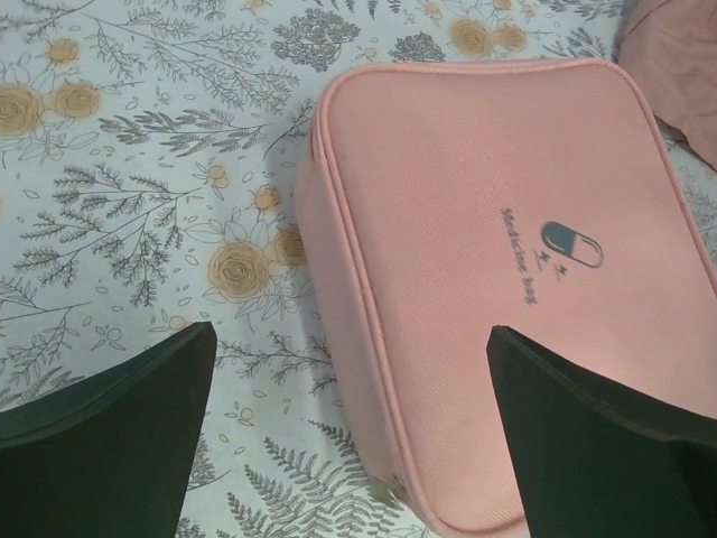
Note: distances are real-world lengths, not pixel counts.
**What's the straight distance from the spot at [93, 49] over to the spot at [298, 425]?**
29.4 cm

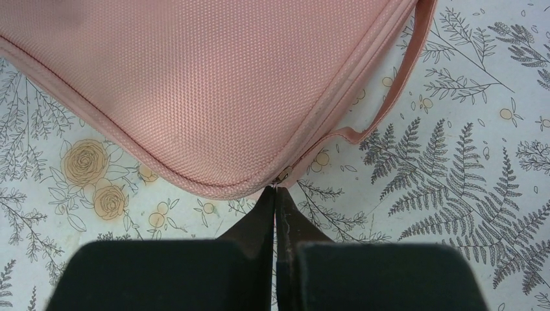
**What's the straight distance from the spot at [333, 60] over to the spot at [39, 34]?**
14.1 cm

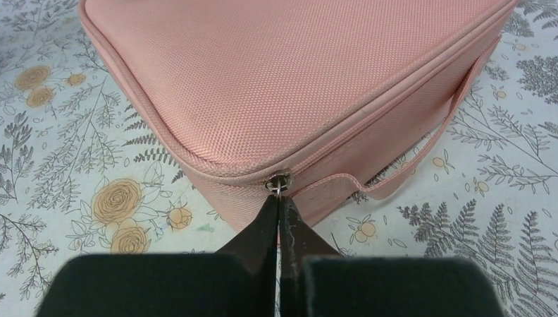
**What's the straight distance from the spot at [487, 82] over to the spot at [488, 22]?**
11.6 cm

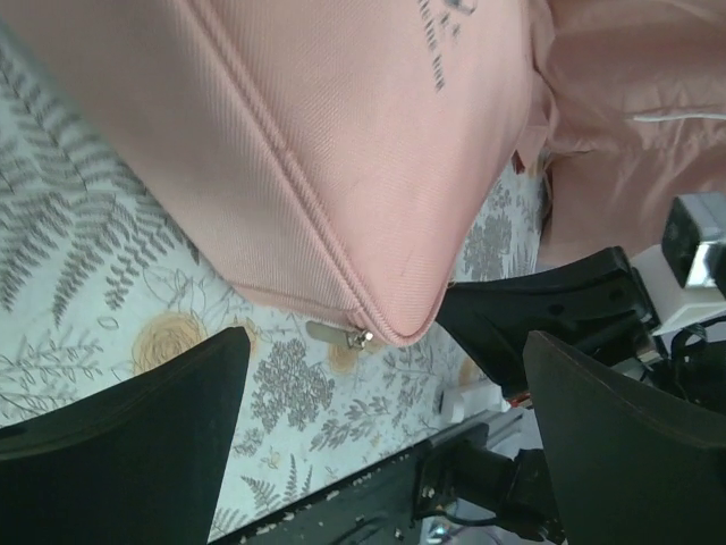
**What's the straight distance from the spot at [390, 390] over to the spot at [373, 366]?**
4.3 cm

